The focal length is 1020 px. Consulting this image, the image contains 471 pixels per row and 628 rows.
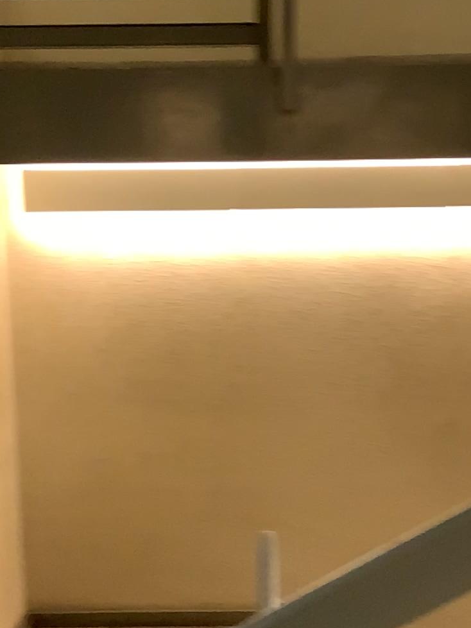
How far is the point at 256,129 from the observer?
3956mm

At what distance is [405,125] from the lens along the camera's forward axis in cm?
392

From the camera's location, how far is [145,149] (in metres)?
3.95

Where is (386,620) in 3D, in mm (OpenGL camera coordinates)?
(166, -337, -1127)

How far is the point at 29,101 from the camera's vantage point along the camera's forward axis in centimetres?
394

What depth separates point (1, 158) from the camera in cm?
388

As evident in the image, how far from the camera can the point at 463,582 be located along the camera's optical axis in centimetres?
112

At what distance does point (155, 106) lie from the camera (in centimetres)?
395

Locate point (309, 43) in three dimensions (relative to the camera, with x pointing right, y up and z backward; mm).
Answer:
(277, 1015, -3817)

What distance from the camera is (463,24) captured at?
149 inches

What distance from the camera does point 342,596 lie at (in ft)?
3.75
